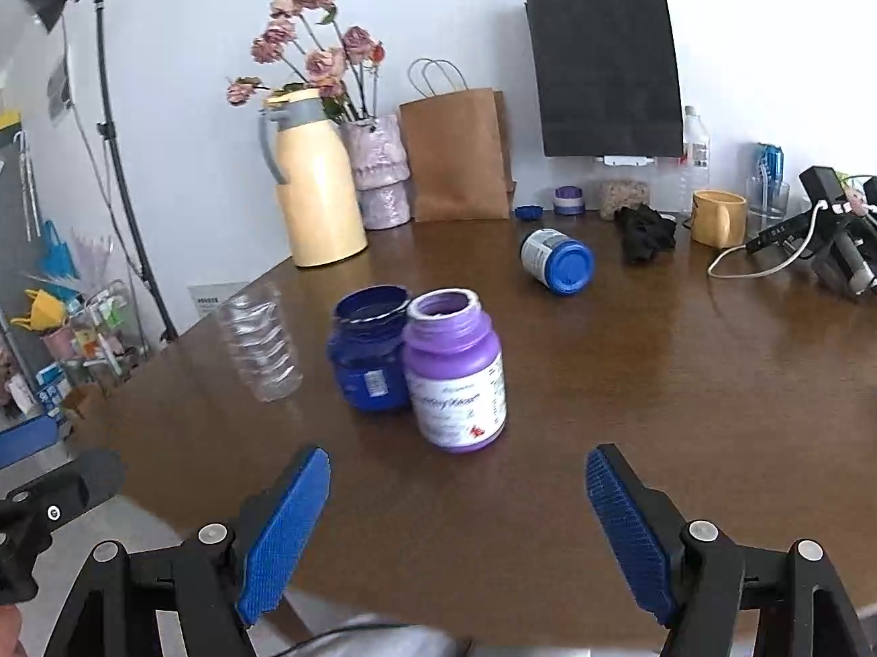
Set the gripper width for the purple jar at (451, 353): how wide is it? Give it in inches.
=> 2.4 in
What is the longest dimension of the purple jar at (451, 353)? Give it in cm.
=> 10.9 cm
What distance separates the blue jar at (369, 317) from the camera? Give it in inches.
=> 12.4 in
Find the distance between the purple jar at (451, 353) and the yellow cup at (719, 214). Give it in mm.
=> 502 mm
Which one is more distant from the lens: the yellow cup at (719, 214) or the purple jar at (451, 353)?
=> the yellow cup
